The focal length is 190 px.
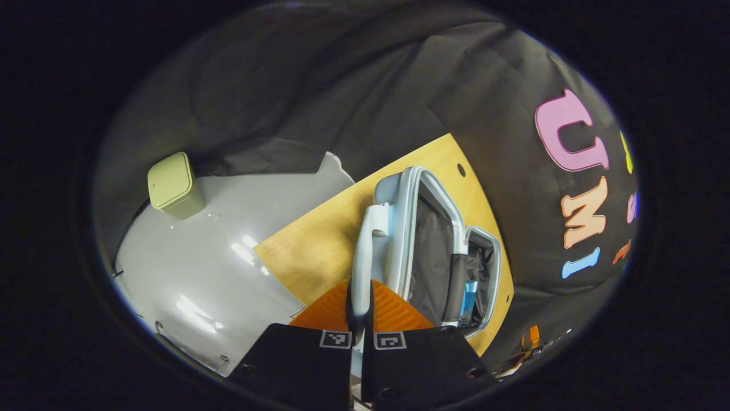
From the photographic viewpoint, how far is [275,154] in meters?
0.692

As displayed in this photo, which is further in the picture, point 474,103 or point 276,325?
point 474,103

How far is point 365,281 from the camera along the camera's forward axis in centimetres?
11.1

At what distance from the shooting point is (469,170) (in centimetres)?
61.1

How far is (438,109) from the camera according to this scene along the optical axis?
1.923 feet

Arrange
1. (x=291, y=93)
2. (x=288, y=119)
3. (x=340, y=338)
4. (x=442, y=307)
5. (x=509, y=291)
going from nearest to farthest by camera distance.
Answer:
(x=340, y=338)
(x=442, y=307)
(x=291, y=93)
(x=288, y=119)
(x=509, y=291)

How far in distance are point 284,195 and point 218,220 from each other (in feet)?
1.099

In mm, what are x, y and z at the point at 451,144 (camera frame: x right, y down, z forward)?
(324, -272, 589)

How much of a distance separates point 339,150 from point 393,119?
37.5 centimetres

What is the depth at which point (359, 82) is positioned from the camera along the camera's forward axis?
51.9 centimetres

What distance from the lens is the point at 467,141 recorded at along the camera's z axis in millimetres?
593

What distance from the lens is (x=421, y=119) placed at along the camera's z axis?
0.647 metres

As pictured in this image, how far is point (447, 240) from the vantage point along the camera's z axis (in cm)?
29.7

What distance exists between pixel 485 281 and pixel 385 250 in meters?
0.415

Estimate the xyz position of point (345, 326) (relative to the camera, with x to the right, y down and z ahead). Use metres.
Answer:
(-0.010, 0.068, 0.075)

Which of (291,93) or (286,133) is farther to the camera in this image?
(286,133)

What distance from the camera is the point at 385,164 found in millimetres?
881

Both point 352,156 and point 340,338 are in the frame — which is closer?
point 340,338

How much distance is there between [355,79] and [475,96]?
43.6cm

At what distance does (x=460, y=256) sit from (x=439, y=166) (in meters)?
0.292

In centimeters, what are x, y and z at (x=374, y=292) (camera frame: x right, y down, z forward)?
(0.6, 6.6, 11.4)

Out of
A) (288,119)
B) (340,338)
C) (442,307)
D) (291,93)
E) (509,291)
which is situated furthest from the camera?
(509,291)

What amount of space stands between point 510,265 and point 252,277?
1.239 m
